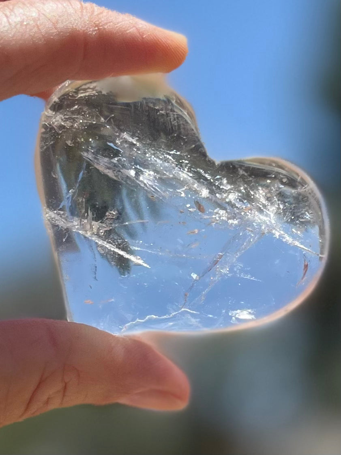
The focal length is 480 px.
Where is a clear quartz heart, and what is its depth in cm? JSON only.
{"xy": [169, 216], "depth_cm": 9.3}
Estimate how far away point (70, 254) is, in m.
0.097
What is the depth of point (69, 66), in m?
0.096
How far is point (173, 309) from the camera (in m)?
0.098
